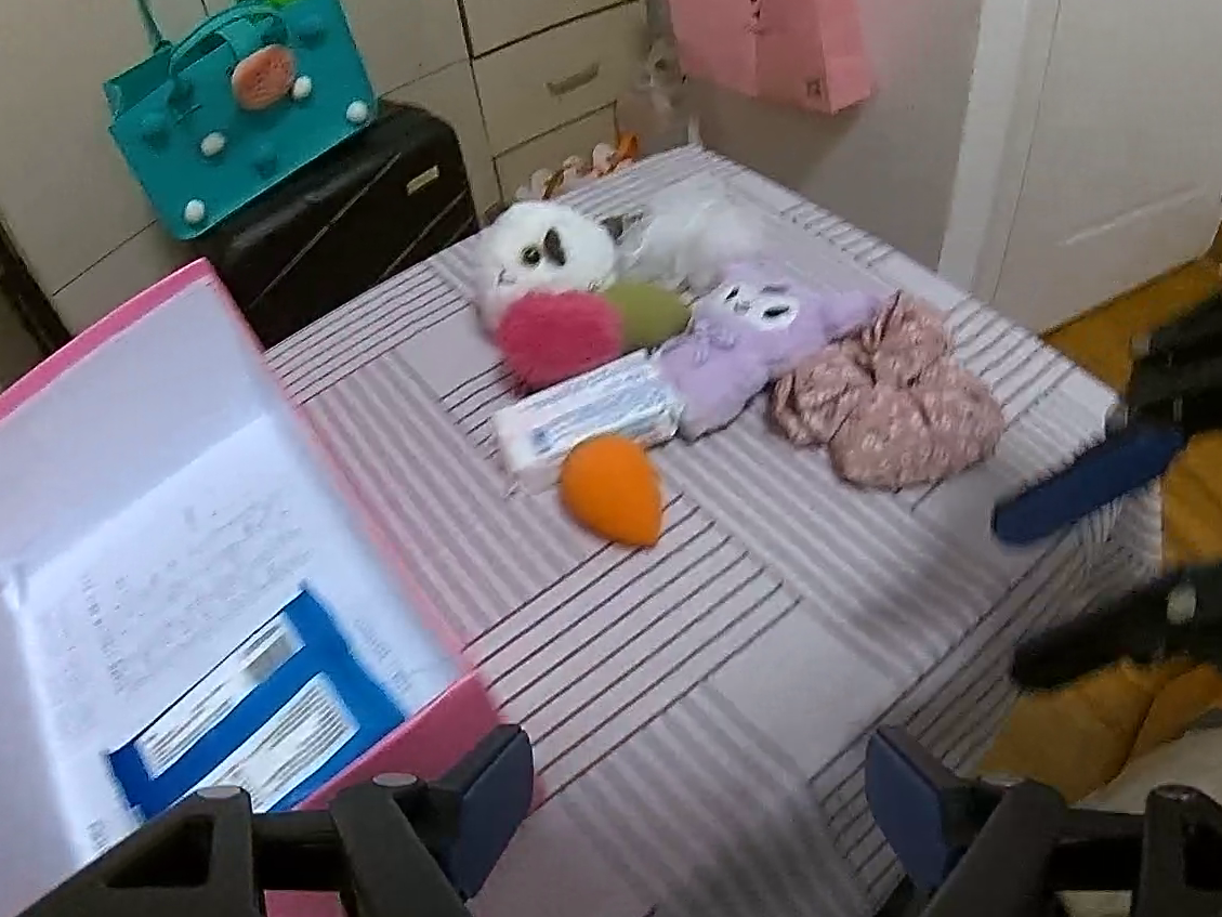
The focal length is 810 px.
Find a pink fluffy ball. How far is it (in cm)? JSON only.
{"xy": [559, 336], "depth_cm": 36.4}
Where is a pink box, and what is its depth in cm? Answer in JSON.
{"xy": [131, 512], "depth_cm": 37.0}
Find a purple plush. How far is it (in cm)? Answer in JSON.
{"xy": [757, 326], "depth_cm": 37.6}
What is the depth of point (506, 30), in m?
1.030
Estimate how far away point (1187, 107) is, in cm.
104.6
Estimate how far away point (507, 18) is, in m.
1.015
